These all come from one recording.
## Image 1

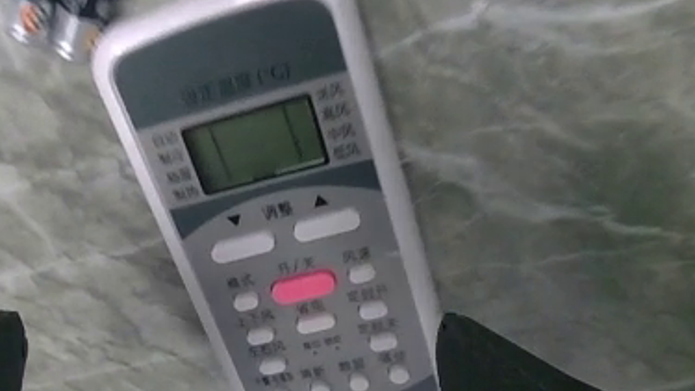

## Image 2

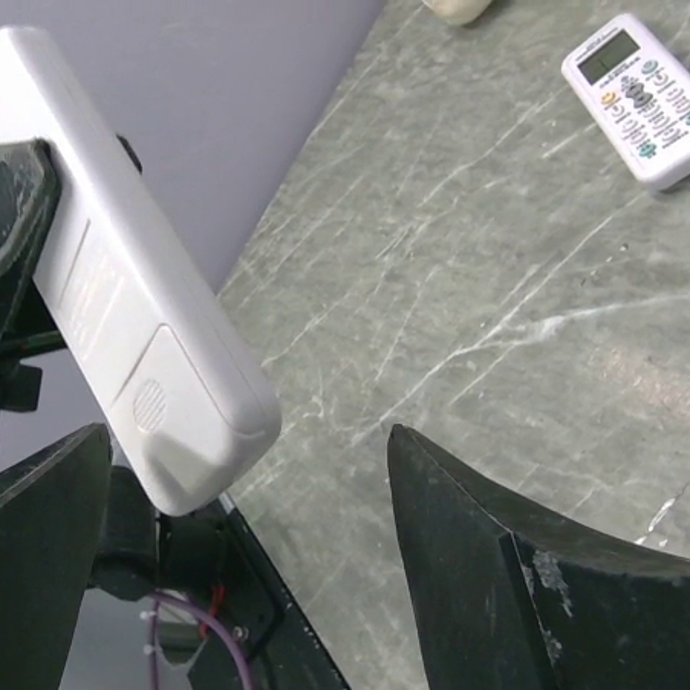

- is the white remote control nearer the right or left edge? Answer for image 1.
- left
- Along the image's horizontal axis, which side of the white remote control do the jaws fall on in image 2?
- left
